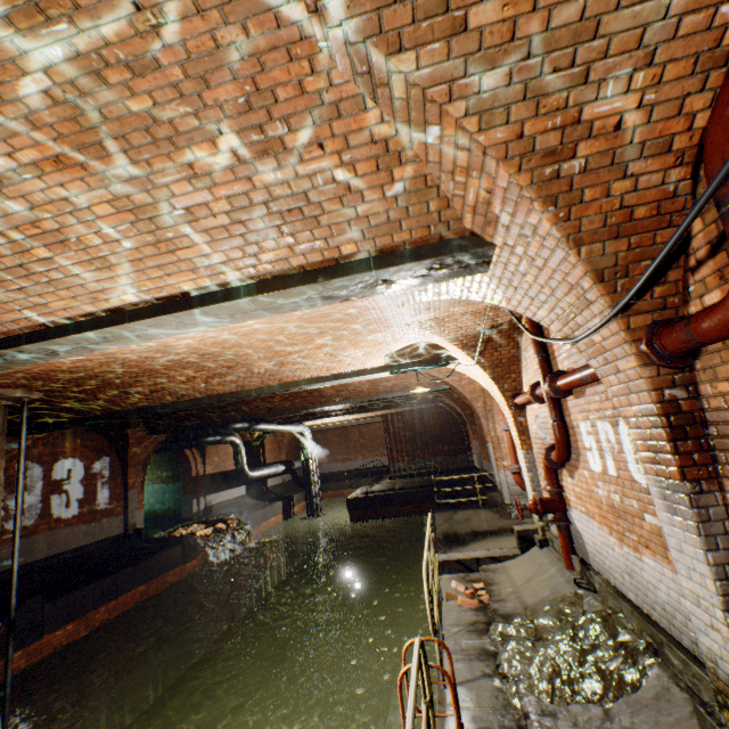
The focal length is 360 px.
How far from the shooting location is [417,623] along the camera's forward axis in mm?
15711

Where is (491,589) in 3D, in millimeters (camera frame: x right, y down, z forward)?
(2164, 3833, 6211)

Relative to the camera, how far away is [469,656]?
4.65 meters

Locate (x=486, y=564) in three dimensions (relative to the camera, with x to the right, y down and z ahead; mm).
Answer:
(2463, 4021, 7332)

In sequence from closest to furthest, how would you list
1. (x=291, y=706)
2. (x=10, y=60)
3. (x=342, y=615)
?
1. (x=10, y=60)
2. (x=291, y=706)
3. (x=342, y=615)

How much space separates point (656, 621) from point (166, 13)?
5.95 m

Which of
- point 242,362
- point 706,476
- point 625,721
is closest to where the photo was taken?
point 706,476

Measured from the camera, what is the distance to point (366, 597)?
18359 mm

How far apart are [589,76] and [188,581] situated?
17446 mm

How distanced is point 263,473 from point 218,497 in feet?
9.37

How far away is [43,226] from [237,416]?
11954mm

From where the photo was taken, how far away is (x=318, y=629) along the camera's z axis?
1673 cm

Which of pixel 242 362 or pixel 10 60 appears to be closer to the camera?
pixel 10 60

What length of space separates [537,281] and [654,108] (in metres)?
1.35

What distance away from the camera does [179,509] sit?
1922 centimetres

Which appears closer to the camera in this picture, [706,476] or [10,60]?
[10,60]

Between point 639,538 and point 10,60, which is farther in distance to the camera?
point 639,538

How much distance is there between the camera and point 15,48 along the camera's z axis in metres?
1.66

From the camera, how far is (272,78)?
191 cm

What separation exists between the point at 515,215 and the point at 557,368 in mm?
3260

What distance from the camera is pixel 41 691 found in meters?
8.70

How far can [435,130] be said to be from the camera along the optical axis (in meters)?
2.18

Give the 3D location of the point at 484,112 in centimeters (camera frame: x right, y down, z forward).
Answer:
(67, -141, 204)
